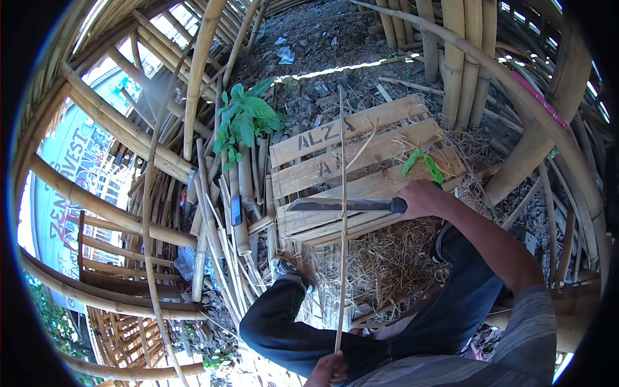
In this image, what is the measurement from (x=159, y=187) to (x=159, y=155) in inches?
13.47

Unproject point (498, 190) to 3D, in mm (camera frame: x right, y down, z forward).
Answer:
(735, 1, 548)

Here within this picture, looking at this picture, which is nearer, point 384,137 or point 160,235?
point 384,137

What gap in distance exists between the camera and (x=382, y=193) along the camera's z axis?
0.53 meters

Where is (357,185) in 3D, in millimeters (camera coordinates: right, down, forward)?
(117, -14, 563)

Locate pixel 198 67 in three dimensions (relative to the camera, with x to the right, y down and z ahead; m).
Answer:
(-0.480, -0.499, 0.583)

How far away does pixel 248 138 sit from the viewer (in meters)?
1.09

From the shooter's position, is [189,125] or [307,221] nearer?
[307,221]

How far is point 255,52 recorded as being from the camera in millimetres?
2142

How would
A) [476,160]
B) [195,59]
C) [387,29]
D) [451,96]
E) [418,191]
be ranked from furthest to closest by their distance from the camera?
1. [387,29]
2. [476,160]
3. [451,96]
4. [195,59]
5. [418,191]

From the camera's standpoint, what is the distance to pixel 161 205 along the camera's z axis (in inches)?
49.04

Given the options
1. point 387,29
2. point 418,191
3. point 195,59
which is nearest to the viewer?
point 418,191

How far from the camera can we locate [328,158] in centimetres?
62.5

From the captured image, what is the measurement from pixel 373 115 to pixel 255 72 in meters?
1.77

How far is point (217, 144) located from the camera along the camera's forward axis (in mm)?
1191

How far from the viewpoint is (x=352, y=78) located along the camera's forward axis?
1.31 metres

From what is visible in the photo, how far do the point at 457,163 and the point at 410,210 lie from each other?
263 mm

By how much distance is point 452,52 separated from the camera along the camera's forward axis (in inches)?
18.89

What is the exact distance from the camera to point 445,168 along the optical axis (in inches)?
18.98

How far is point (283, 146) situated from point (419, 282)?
31.68 inches

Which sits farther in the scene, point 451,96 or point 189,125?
point 189,125

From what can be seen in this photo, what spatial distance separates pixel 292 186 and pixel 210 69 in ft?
6.89

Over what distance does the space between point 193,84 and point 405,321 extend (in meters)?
1.23
